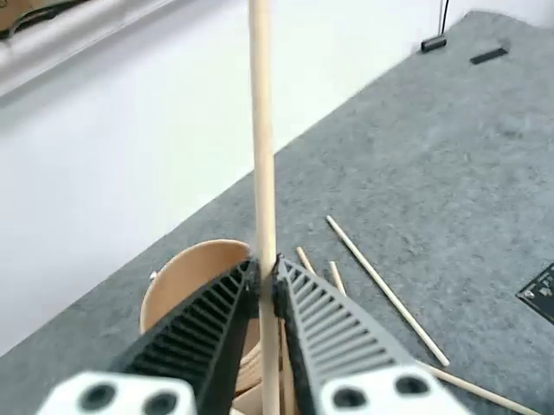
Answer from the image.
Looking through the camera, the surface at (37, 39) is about 30.3 cm away.
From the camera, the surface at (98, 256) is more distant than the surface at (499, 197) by 7.3 cm.
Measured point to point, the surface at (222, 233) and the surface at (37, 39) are 26.0 cm apart.
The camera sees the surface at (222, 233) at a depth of 46.7 cm.
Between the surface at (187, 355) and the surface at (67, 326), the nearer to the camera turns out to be the surface at (187, 355).
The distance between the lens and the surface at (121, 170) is 43.1 cm.
